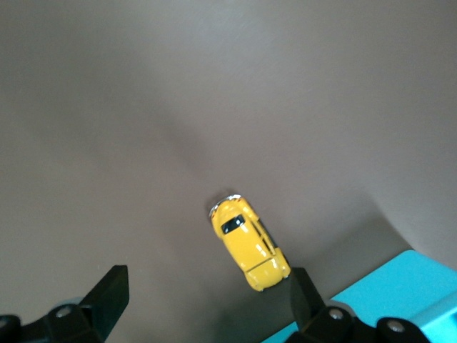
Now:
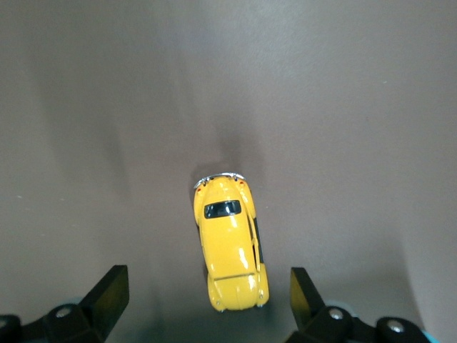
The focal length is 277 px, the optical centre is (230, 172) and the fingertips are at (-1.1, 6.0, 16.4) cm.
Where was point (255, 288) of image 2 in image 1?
[277, 266]
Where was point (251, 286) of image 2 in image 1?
[275, 266]
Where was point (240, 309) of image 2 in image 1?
[273, 284]
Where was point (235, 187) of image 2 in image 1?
[236, 205]
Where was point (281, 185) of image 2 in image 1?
[268, 189]
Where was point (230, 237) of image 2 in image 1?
[246, 240]
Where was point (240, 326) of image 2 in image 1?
[280, 295]
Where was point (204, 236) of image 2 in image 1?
[228, 246]
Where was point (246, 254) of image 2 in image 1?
[262, 247]
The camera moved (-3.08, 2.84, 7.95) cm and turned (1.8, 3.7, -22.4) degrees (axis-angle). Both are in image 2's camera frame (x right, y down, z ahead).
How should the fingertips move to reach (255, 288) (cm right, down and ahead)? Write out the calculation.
Same point in image 1: (277, 266)
Lens distortion: small
With the camera's turn undone = (277, 266) rotated by (-1.8, -3.7, 22.4) degrees = (218, 283)
Shift in x = 218 - 255 = -37 px
Pixels from centre = 218 - 230 = -12 px
Depth = (focal length * move right - pixels from centre * move ahead) / shift = (277 * (-3.08) - (-12) * 7.95) / (-37) = (-853.16 - (-95.4)) / (-37) = -757.76 / (-37) = 20.5 cm
Right of the camera = (x - centre x) * depth / focal length = (255 - 230) * 20.5 / 277 = 1.9 cm
Down from the camera = (y - centre y) * depth / focal length = (288 - 172) * 20.5 / 277 = 8.6 cm
From the fingertips = (right, down, depth) - fingertips = (1.9, 8.6, 20.5) - (-1.1, 6.0, 16.4) = (3.0, 2.6, 4.1) cm
Between the fingers? no
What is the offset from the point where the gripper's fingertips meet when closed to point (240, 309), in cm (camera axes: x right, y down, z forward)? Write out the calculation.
Same point in image 1: (273, 284)
Lens distortion: small
With the camera's turn undone = (273, 284) rotated by (-1.8, -3.7, 22.4) degrees = (208, 298)
Shift in x = 208 - 240 = -32 px
Pixels from centre = 208 - 230 = -22 px
Depth = (focal length * move right - pixels from centre * move ahead) / shift = (277 * (-3.08) - (-22) * 7.95) / (-32) = (-853.16 - (-174.9)) / (-32) = -678.26 / (-32) = 21.2 cm
Right of the camera = (x - centre x) * depth / focal length = (240 - 230) * 21.2 / 277 = 0.8 cm
Down from the camera = (y - centre y) * depth / focal length = (309 - 172) * 21.2 / 277 = 10.5 cm
From the fingertips = (right, down, depth) - fingertips = (0.8, 10.5, 21.2) - (-1.1, 6.0, 16.4) = (1.9, 4.5, 4.8) cm
Between the fingers? no
